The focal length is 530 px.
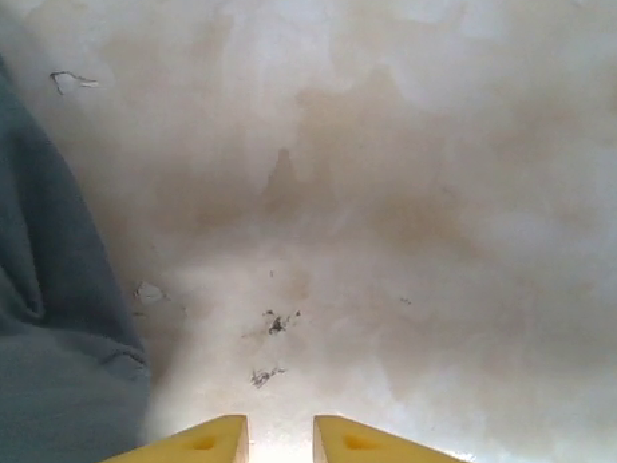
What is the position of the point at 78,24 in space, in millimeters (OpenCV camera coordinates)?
(-74, -66, 164)

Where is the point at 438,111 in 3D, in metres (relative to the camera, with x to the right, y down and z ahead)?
(0.037, -0.034, 0.153)

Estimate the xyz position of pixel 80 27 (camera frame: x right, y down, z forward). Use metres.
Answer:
(-0.073, -0.065, 0.164)

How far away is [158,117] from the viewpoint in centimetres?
16.1

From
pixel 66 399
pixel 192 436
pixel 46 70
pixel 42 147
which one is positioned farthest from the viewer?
pixel 46 70

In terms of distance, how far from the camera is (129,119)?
0.532 feet

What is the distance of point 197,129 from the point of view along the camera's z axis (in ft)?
0.525

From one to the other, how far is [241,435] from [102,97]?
0.406ft

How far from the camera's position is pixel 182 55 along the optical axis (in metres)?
0.161

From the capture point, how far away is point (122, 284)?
0.161 metres

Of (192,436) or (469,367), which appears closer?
(192,436)

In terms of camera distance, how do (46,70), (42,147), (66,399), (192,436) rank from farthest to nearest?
(46,70) > (42,147) > (66,399) > (192,436)

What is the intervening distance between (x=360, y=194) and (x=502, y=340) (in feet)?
0.188

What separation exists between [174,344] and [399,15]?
0.118 meters

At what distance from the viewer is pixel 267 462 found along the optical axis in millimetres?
155

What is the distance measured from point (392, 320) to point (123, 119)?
102 mm

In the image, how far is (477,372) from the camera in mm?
150

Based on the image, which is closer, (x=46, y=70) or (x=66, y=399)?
(x=66, y=399)

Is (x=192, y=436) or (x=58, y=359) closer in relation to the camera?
(x=192, y=436)

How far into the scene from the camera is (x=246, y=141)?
0.520 feet

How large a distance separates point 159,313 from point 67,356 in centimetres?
3.6

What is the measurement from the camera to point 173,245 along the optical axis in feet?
0.524

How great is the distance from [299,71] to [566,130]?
77 mm
